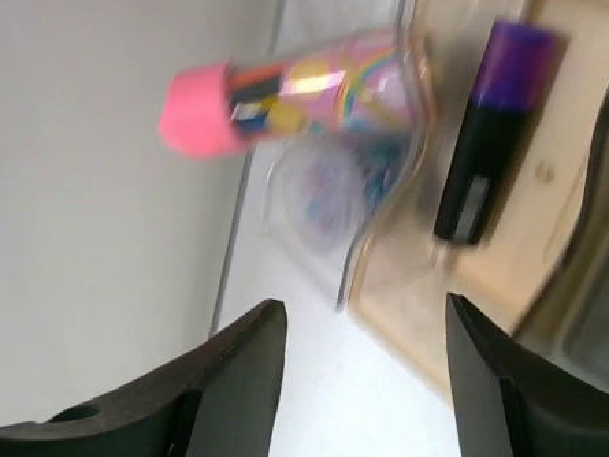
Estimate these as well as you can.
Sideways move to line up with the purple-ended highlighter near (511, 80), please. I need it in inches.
2.2 right
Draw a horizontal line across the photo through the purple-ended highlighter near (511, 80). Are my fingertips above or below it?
below
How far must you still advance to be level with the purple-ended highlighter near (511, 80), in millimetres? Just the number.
107
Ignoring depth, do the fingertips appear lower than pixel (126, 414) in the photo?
no
